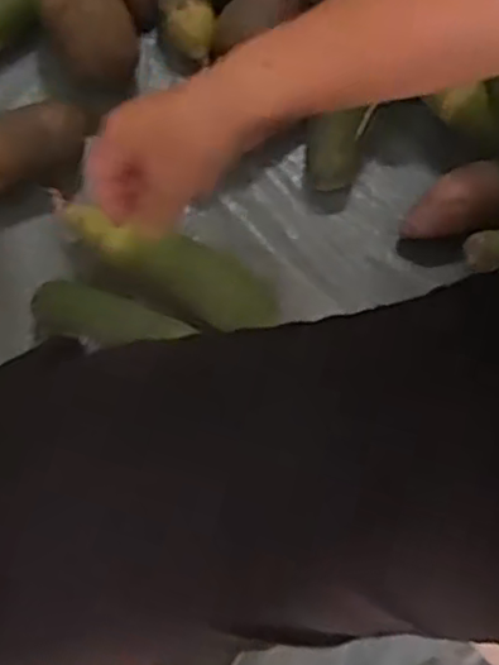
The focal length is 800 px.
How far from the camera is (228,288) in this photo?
721 millimetres

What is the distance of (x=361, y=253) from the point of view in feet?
2.50

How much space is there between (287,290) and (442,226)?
0.513 feet

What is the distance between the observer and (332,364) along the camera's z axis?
1.148 ft

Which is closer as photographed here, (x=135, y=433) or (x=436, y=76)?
(x=135, y=433)

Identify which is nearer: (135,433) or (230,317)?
(135,433)

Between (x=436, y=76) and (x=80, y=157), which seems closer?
(x=436, y=76)

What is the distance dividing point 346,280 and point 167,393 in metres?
0.45

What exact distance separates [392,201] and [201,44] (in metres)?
0.25

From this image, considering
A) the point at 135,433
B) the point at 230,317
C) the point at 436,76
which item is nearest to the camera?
the point at 135,433

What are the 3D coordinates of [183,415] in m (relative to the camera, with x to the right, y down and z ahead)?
(-0.026, 0.032, 0.321)

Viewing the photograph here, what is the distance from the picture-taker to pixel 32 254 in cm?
75.7

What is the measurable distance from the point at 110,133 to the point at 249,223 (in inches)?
13.01

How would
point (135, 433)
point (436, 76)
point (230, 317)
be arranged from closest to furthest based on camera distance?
point (135, 433)
point (436, 76)
point (230, 317)

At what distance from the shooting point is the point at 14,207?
0.75m

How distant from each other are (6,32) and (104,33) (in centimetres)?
12.0

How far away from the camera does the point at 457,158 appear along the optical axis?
30.48 inches

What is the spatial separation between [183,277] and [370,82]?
1.194ft

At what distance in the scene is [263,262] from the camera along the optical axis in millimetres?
743

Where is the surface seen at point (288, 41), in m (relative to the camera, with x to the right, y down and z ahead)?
(0.019, -0.139, 0.368)

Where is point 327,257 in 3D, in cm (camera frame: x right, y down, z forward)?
(7.6, -7.4, 75.9)

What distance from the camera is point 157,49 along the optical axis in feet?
2.58

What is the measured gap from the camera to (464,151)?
0.77 m
